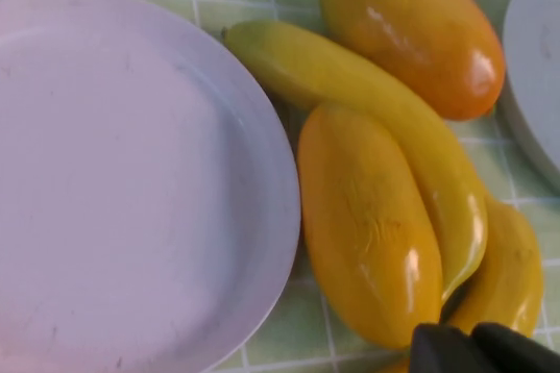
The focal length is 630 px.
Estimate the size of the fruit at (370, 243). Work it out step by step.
Real size ~ 12.2 cm
Endpoints: (324, 103), (405, 346)
Apparent size = sqrt((405 - 324)**2 + (346 - 103)**2) = 256 px
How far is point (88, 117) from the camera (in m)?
0.297
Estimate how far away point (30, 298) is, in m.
0.266
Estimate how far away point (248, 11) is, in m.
0.353
